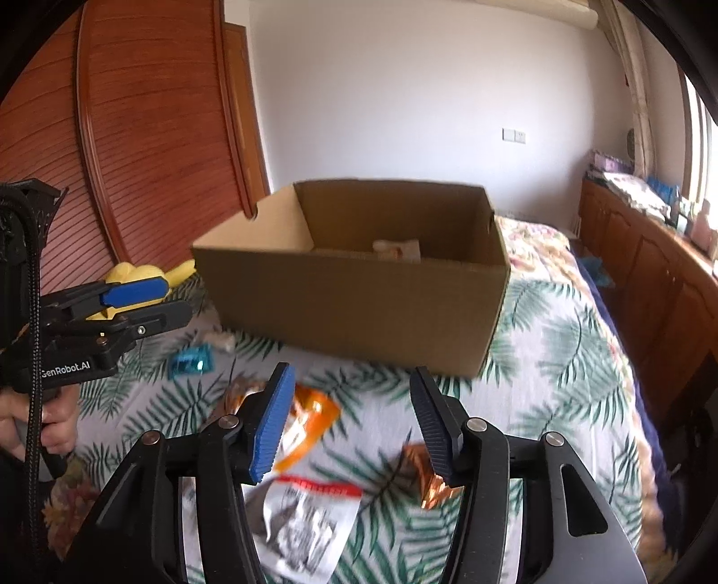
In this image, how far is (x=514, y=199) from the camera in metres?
1.672

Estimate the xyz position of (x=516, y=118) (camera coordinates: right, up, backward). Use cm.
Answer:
(110.3, 119.6, -131.8)

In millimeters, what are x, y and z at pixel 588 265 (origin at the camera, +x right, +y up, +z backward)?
(1395, 190, -1178)

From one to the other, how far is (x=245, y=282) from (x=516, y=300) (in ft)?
1.073

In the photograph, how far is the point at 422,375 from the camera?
4.14 inches

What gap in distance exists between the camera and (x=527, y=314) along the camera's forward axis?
29.5 centimetres

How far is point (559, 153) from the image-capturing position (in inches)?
52.20

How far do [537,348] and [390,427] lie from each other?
0.601 feet

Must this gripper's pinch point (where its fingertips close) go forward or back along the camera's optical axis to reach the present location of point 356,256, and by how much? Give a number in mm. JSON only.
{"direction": "forward", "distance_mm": 63}

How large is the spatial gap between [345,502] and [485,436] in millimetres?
138

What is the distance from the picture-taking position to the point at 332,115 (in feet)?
5.622

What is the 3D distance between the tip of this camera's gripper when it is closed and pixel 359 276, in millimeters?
90

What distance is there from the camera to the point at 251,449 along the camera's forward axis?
0.067 meters

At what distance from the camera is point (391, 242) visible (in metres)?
0.428

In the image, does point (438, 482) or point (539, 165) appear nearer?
point (438, 482)

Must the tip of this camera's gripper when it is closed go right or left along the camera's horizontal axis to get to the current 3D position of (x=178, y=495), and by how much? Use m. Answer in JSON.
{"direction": "left", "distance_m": 0.053}

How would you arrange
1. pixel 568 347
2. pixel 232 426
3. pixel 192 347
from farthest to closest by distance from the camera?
pixel 192 347
pixel 568 347
pixel 232 426

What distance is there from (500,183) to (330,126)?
1.301m

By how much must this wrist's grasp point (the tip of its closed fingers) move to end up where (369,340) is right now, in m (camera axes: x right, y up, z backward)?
(0.014, -0.002, -0.116)

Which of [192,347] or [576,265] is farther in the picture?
[576,265]

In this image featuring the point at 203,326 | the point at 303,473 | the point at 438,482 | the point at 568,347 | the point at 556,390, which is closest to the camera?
the point at 438,482

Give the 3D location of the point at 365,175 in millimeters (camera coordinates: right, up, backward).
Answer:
(105, 917, -1947)

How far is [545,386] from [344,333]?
0.676 feet

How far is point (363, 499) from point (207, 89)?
1.366 m

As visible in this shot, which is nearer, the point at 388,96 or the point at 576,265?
the point at 576,265

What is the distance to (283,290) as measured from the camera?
0.242 m

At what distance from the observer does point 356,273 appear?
20.2 centimetres
